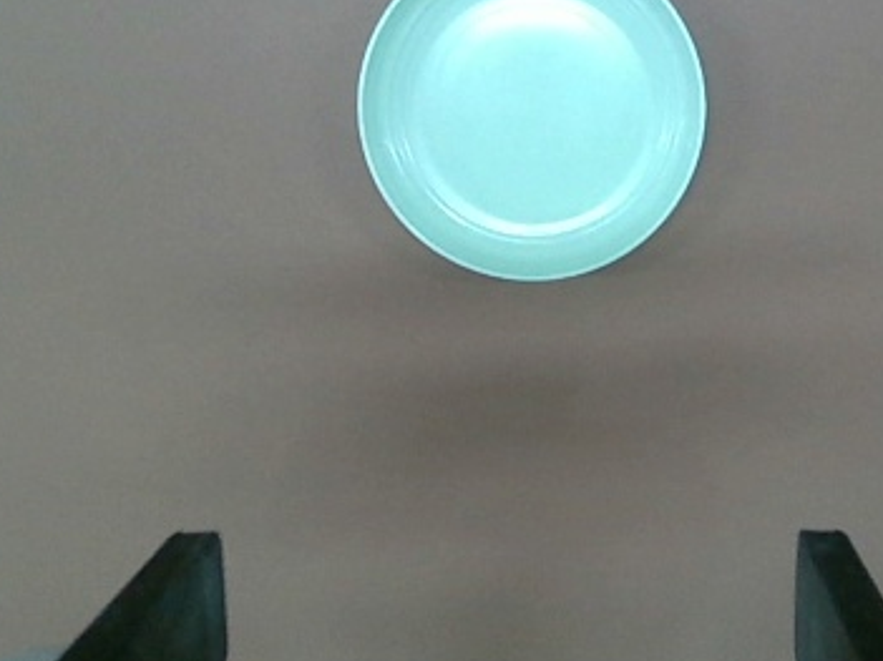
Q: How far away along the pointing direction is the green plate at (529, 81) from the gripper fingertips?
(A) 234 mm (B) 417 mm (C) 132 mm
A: (B) 417 mm
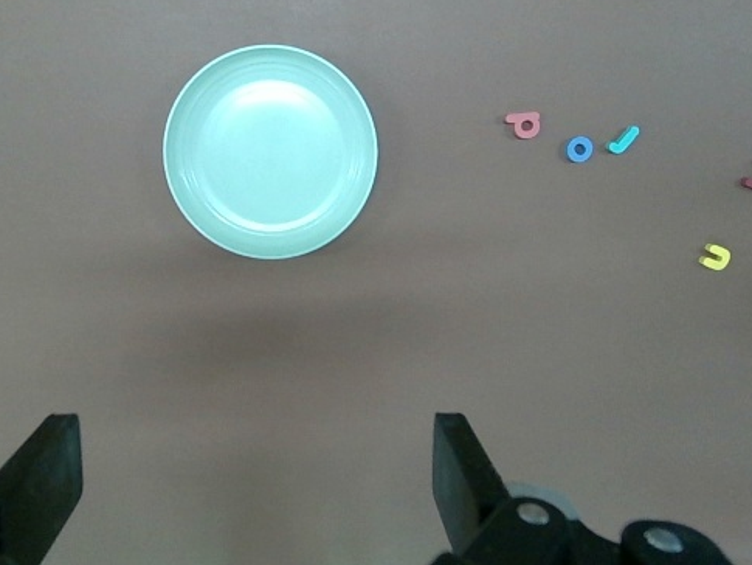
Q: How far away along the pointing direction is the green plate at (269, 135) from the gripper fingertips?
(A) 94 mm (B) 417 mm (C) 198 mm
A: (B) 417 mm
